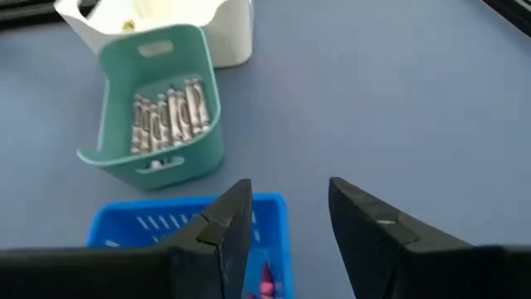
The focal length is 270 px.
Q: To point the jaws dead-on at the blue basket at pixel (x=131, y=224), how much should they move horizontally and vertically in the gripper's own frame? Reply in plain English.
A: Approximately 94 mm to the left and 48 mm down.
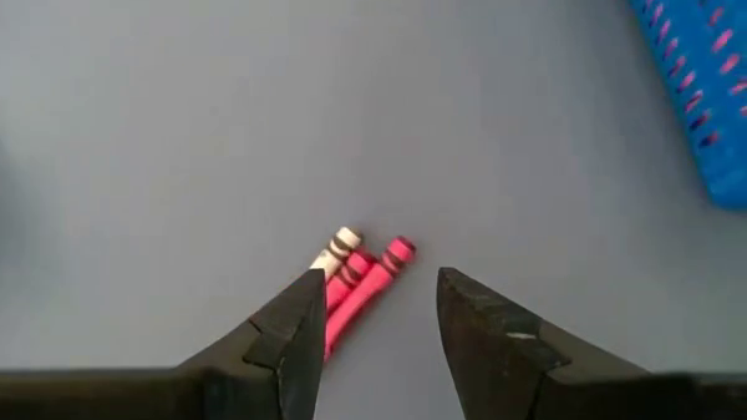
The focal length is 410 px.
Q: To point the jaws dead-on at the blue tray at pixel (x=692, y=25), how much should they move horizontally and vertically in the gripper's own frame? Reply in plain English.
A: Approximately 97 mm to the right and 68 mm up.
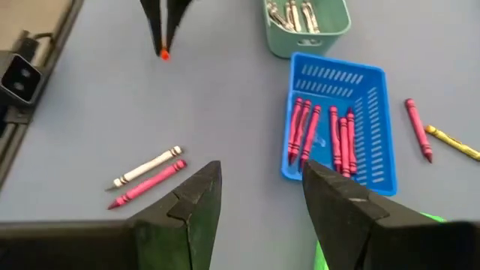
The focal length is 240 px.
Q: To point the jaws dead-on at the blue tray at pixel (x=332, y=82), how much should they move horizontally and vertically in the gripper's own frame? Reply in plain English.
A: Approximately 109 mm to the right and 9 mm up.
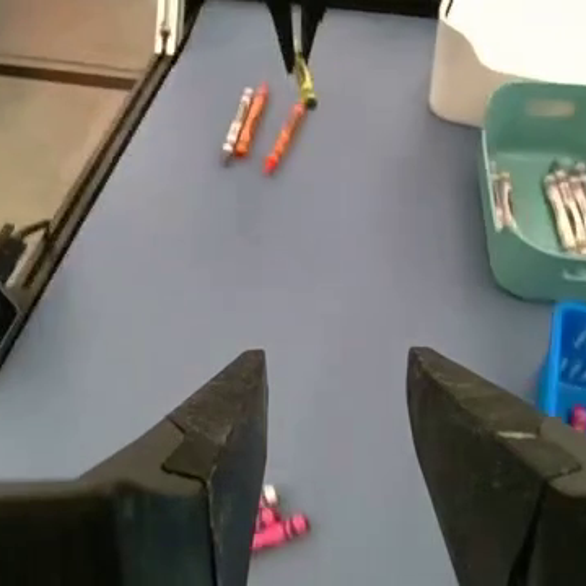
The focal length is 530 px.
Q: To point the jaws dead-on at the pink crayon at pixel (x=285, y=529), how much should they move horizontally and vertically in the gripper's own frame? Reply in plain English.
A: Approximately 11 mm to the left and 142 mm down.
